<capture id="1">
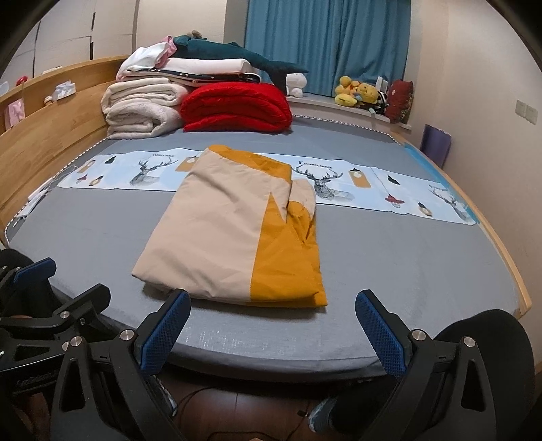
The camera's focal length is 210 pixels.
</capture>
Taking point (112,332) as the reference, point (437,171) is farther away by 531 mm.
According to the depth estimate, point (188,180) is 436 mm from the camera.
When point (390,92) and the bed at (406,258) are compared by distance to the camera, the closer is the bed at (406,258).
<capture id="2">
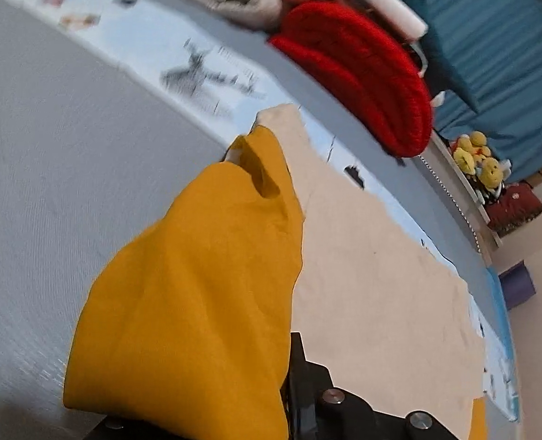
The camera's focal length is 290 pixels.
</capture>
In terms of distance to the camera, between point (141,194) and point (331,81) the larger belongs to point (331,81).
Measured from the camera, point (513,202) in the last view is 1197 mm away.
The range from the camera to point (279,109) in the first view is 883 mm.
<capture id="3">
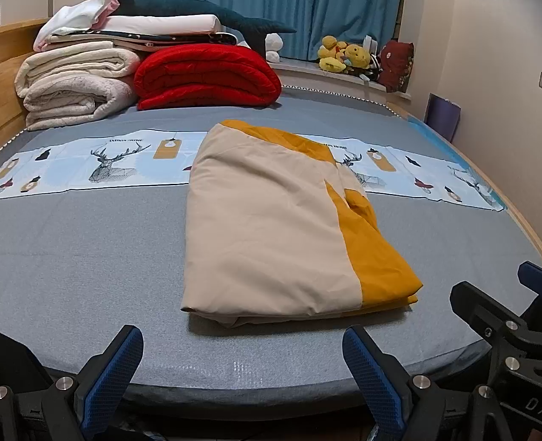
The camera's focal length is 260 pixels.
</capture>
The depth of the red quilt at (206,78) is 864 mm.
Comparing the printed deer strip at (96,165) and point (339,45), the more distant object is point (339,45).
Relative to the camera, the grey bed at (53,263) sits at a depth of 309 mm.
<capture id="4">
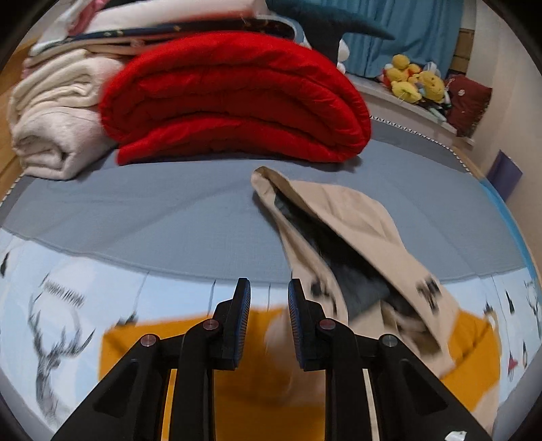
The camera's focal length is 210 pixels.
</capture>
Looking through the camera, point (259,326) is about 178 mm away.
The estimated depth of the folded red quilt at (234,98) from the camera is 321 mm.
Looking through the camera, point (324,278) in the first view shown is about 364 mm away.
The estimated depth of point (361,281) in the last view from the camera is 200 mm.
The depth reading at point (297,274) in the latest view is 239 mm.
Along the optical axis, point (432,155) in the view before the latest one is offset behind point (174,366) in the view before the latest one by 683 mm.
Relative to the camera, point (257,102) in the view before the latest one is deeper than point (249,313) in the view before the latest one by 709 mm.
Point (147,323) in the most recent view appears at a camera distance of 180 mm.
